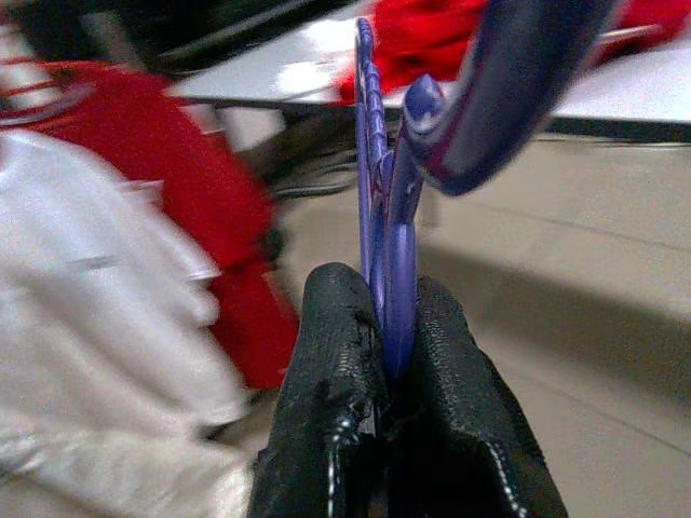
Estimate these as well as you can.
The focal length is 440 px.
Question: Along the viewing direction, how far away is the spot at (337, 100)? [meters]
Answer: Close to 0.481 m.

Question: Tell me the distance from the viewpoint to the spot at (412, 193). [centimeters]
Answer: Roughly 6.3 cm.

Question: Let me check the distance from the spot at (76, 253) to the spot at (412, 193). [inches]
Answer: That's roughly 23.6 in.

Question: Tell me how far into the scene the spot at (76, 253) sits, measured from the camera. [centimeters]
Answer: Somewhere near 55.0 cm.

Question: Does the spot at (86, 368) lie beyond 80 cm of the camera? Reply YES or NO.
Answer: NO

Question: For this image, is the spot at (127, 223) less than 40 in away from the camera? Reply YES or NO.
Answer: YES

